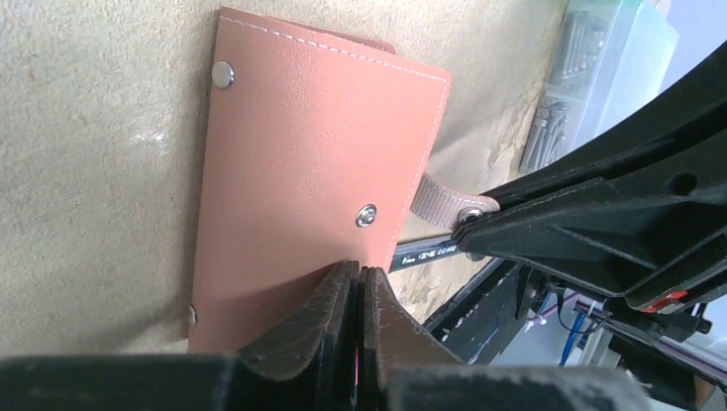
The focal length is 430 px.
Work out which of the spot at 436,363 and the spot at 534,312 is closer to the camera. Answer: spot at 436,363
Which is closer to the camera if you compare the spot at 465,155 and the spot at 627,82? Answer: spot at 465,155
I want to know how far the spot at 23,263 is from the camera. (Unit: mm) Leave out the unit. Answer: 100
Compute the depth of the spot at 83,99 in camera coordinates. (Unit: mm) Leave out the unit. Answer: 96
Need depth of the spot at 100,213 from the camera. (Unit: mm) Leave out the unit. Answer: 108
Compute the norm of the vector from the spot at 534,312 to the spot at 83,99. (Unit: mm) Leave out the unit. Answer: 519
